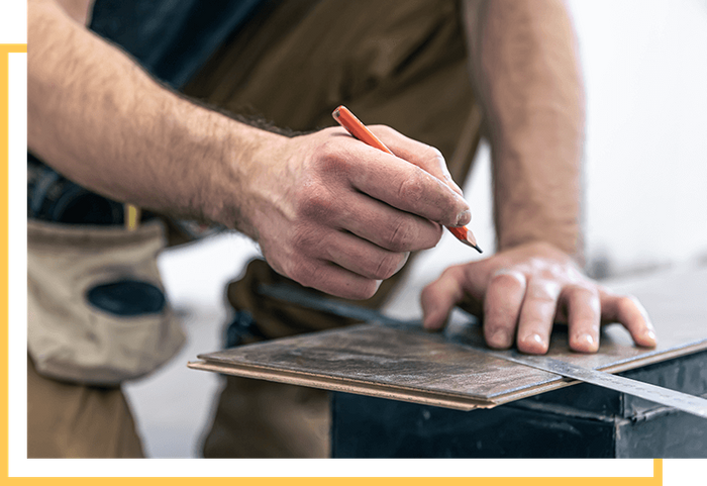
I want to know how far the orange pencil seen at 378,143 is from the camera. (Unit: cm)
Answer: About 52.9 cm
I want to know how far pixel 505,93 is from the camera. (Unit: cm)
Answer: About 84.8 cm
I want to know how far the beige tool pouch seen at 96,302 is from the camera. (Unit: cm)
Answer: About 82.8 cm
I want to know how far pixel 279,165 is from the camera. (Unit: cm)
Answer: About 54.7 cm
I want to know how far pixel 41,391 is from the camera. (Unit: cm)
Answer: About 79.7 cm
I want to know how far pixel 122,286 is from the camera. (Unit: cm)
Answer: About 85.6 cm
